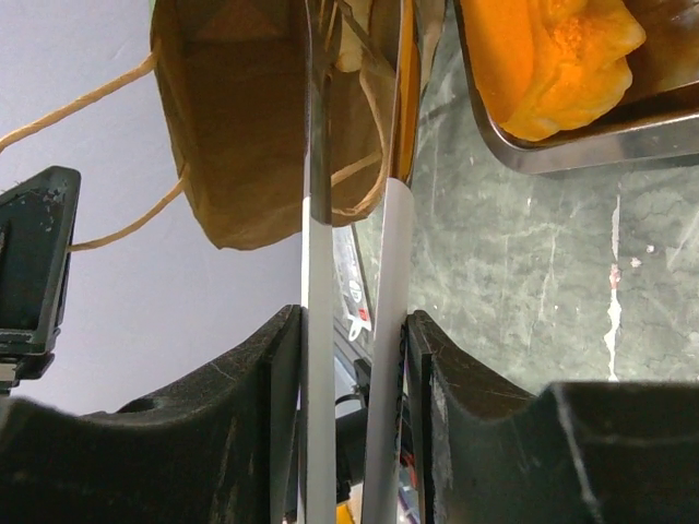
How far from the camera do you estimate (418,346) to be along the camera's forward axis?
0.358ft

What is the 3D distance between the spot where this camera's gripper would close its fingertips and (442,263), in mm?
171

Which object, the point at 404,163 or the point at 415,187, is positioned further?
the point at 415,187

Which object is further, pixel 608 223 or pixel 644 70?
pixel 608 223

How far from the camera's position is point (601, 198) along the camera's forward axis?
0.575ft

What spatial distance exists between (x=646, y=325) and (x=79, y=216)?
59.8 cm

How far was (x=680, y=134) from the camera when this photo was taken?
5.09 inches

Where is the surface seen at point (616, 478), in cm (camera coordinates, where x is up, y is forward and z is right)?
(-1.4, 3.0, 1.7)

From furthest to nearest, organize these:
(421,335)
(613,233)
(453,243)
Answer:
(453,243) → (613,233) → (421,335)

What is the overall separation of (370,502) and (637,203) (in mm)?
133

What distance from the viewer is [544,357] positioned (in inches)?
9.14

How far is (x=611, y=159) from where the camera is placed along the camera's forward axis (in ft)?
0.51

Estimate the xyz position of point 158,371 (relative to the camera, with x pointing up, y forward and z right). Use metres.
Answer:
(-0.149, 0.656, -0.257)

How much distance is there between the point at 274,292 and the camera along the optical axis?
2.252 feet

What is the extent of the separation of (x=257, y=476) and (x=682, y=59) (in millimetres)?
160

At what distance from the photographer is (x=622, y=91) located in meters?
0.14

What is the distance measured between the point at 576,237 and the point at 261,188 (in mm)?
195

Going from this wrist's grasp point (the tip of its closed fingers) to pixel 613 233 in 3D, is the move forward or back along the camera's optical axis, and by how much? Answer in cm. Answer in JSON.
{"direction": "forward", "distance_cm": 2.5}

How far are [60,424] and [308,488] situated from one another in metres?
0.09

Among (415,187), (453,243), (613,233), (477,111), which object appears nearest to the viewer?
(613,233)

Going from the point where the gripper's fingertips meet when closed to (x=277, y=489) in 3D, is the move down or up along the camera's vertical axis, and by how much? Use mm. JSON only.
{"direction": "down", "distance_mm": 34}

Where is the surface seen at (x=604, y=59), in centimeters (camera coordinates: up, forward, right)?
(6.0, 13.5, 7.6)

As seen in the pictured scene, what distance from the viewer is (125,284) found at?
0.61m

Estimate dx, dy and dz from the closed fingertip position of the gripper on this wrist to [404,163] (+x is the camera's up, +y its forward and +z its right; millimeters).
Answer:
(49, -1, 15)

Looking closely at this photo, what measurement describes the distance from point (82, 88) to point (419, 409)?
591 millimetres

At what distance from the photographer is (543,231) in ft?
0.69

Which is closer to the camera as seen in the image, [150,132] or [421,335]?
[421,335]
